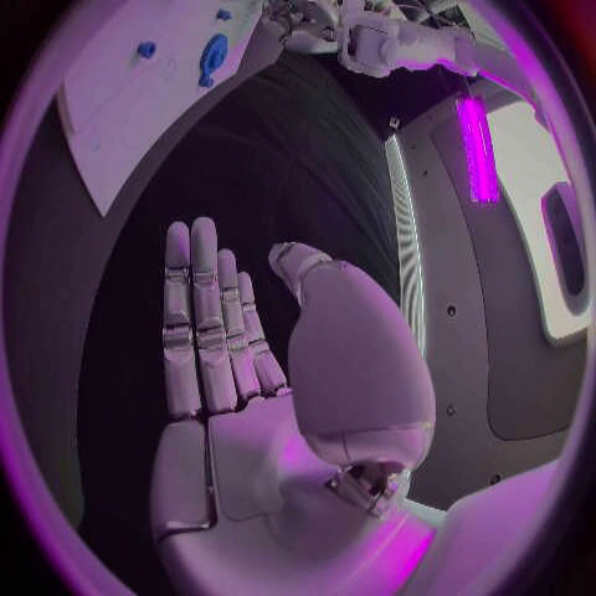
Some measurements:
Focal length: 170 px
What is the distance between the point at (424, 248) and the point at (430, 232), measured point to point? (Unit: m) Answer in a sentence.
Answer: They're about 0.2 m apart.
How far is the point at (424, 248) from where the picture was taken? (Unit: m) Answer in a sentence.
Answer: That's 1.7 m.
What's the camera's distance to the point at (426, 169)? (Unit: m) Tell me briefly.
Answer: About 1.8 m.
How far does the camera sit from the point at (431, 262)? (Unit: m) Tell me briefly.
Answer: 1.6 m, roughly.
